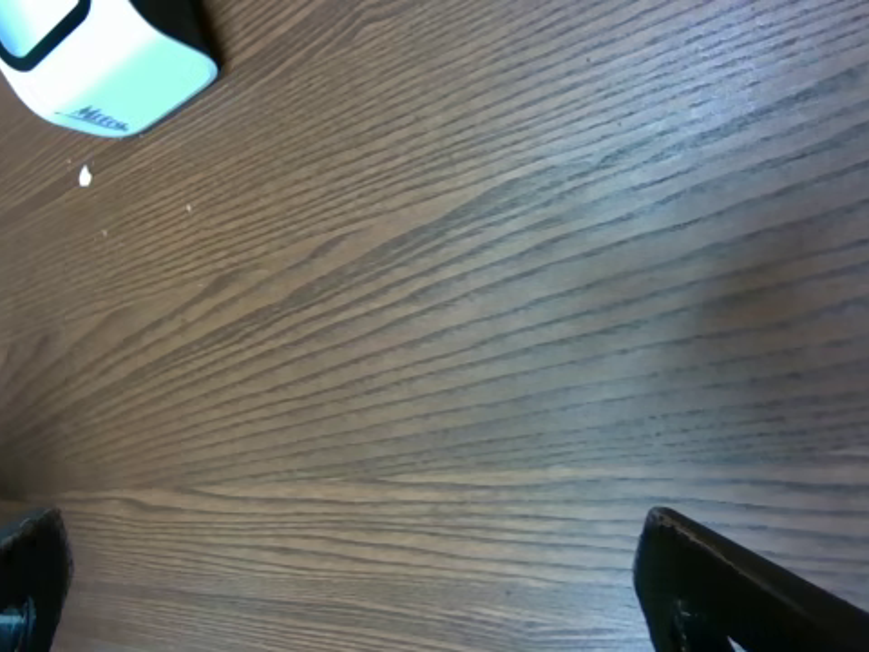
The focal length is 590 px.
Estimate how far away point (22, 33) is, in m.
0.265
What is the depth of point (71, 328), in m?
0.402
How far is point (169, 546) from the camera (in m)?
0.392
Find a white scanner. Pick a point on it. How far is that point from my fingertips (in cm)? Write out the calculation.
Where the fingertips would meet: pixel (348, 539), depth ~ 9.5 cm
White scanner: pixel (104, 60), depth ~ 25.9 cm
Forward = object depth - fingertip depth = 25.9 - 9.5 = 16.4 cm
Right of the fingertips ~ -10.9 cm
Down from the fingertips ~ -15.2 cm
Distance = sqrt(forward**2 + right**2 + down**2) = sqrt(16.4**2 + (-10.9)**2 + (-15.2)**2) = 24.9 cm
